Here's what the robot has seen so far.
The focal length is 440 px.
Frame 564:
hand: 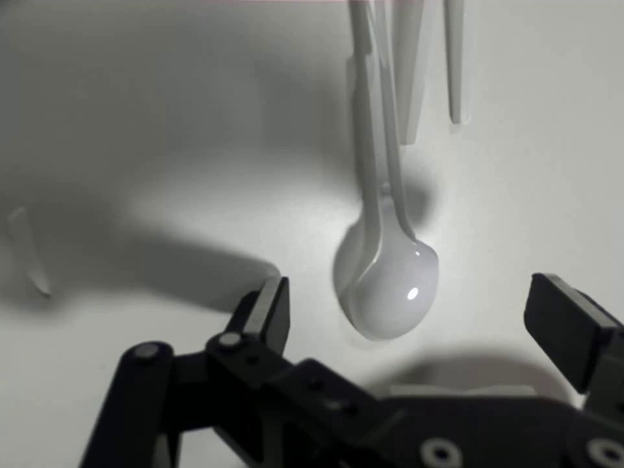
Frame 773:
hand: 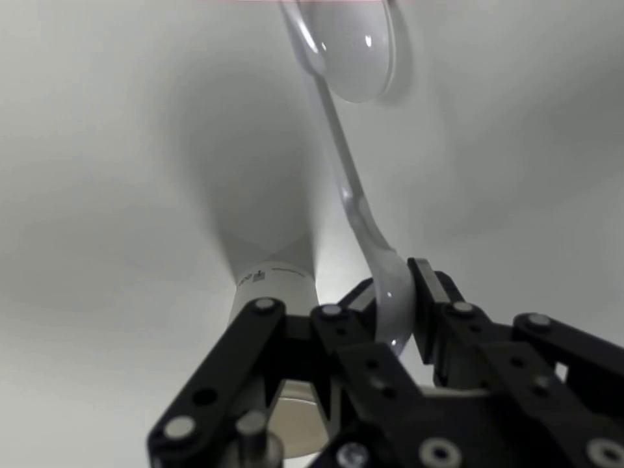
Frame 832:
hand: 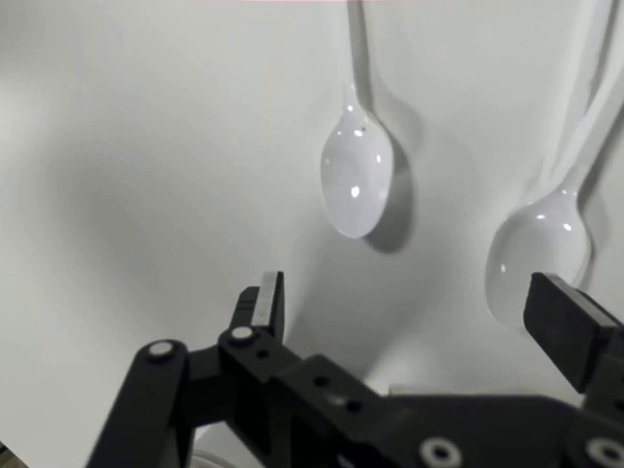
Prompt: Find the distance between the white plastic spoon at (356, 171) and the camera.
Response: 208 mm.

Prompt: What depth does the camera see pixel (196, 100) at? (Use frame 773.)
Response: 215 mm.

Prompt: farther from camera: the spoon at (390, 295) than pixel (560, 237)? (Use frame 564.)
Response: No.

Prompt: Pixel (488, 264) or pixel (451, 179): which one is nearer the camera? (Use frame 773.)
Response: Pixel (451, 179).

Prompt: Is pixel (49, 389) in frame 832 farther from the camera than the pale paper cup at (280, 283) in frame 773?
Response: Yes.

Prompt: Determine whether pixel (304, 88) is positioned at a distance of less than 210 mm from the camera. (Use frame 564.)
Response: Yes.

